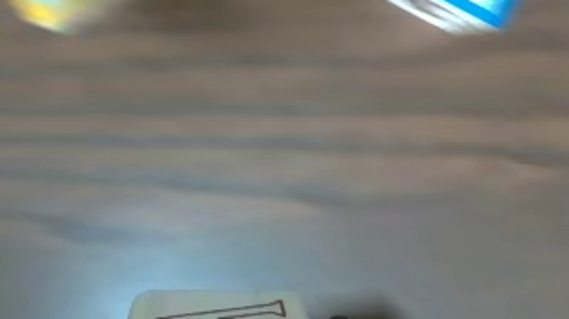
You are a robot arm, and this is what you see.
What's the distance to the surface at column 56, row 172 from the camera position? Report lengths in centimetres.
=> 20.6 cm
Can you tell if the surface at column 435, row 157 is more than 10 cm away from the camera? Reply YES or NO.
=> YES
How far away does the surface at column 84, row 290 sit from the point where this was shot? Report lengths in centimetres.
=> 21.4 cm
